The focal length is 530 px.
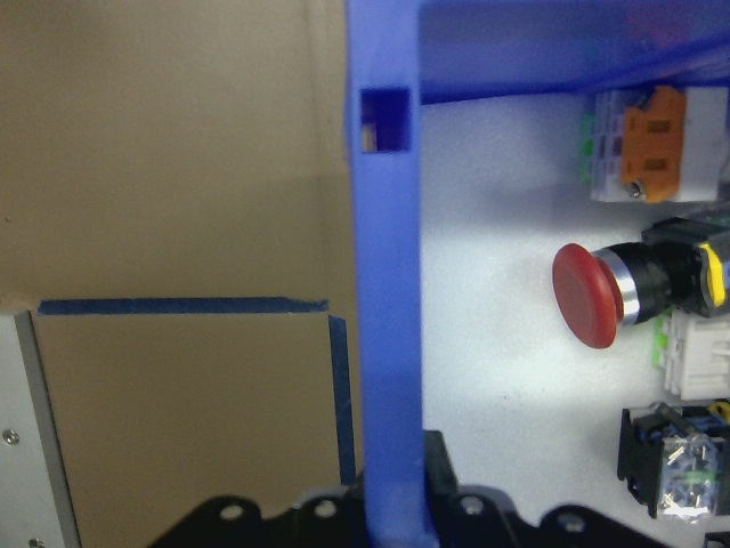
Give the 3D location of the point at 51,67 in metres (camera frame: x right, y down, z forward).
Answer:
(-0.173, -0.112, 0.285)

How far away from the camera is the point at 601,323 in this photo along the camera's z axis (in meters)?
0.229

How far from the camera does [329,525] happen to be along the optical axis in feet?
0.354

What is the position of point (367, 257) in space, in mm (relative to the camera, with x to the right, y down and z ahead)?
(0, -3, 93)

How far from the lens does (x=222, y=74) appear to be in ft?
0.910

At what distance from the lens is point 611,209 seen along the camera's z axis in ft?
0.863

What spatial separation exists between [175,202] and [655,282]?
0.247m

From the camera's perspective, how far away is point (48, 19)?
27.9 centimetres

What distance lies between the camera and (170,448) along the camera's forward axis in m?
0.334

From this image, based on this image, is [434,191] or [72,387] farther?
[72,387]

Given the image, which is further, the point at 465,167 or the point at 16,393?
the point at 16,393

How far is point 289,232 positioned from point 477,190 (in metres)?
0.105

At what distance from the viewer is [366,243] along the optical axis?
93mm

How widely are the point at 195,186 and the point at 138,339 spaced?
0.332ft

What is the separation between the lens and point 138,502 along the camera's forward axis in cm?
34.6

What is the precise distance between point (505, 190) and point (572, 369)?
4.13 inches

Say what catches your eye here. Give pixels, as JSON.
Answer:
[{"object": "red mushroom push-button", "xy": [587, 295]}]
